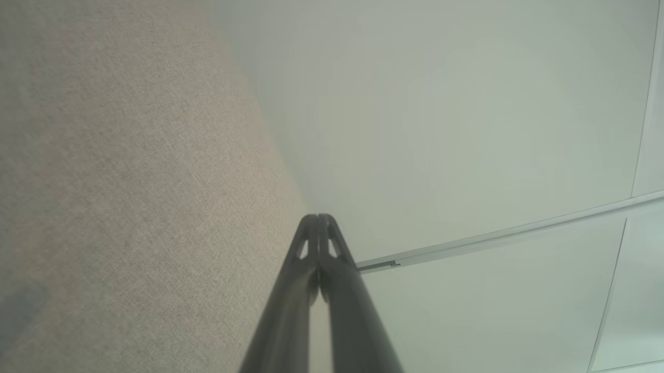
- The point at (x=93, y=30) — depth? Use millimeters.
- approximately 172 mm
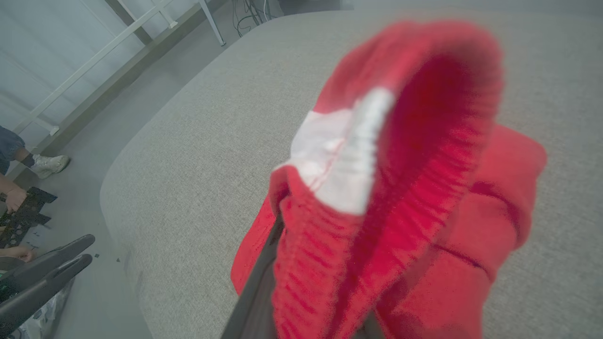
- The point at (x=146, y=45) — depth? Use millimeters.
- approximately 1602 mm
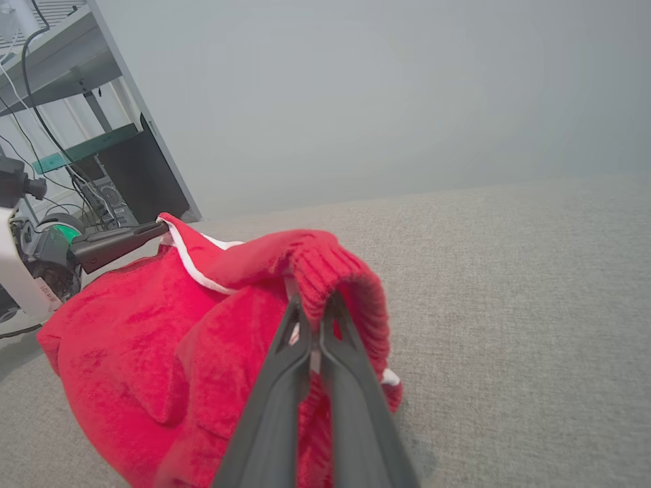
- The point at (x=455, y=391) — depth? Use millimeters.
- approximately 146 mm
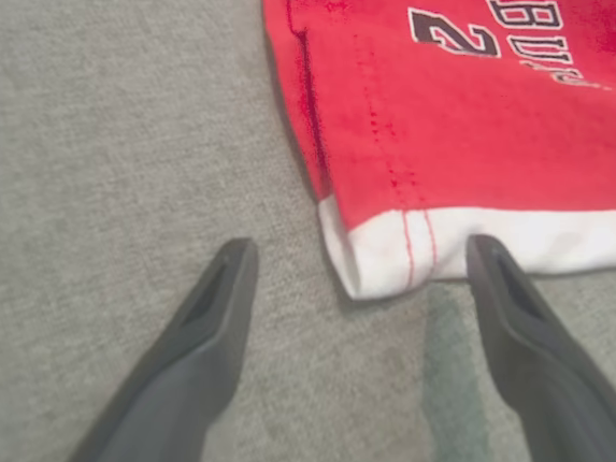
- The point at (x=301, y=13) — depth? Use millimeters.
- approximately 146 mm
